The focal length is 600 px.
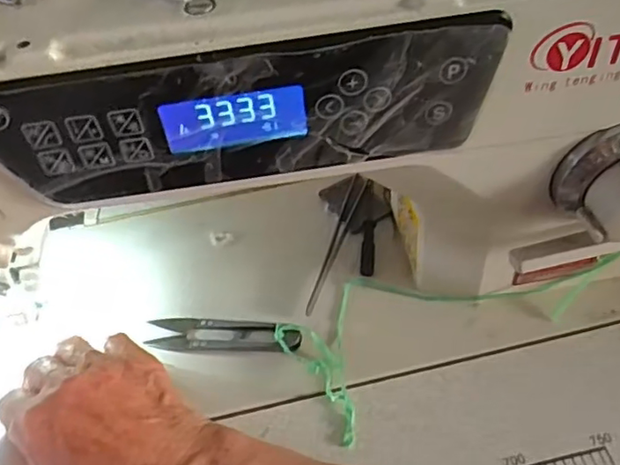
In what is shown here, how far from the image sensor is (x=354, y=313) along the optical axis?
14.86 inches

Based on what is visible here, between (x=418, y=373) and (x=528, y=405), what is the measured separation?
0.206 feet

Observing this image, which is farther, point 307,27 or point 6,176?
point 6,176

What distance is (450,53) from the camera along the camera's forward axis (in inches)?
9.09

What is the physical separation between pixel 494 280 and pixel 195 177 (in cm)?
19.6

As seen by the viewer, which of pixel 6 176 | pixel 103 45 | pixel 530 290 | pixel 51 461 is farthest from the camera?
pixel 530 290

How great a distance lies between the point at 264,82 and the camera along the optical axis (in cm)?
23.1

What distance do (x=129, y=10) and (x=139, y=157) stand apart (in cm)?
5.6

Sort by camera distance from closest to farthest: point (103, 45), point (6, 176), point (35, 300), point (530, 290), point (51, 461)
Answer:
1. point (103, 45)
2. point (6, 176)
3. point (51, 461)
4. point (530, 290)
5. point (35, 300)

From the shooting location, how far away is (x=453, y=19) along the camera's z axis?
0.223 m

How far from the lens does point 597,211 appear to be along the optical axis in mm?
285

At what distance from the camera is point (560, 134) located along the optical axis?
278 millimetres

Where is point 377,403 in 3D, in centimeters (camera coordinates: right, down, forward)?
(3.8, 9.7, 34.0)

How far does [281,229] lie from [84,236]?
0.468 feet

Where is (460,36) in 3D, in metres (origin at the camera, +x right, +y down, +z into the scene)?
(0.057, -0.074, 0.226)

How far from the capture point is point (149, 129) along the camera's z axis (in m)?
0.240

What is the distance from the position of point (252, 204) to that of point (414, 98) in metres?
0.218

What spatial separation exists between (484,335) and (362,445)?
101 millimetres

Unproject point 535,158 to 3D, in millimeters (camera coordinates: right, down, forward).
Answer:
(110, -36, 287)

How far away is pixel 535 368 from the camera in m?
0.341

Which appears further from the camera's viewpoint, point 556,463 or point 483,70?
point 556,463

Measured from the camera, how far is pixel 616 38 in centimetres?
24.1

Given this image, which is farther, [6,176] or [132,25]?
[6,176]
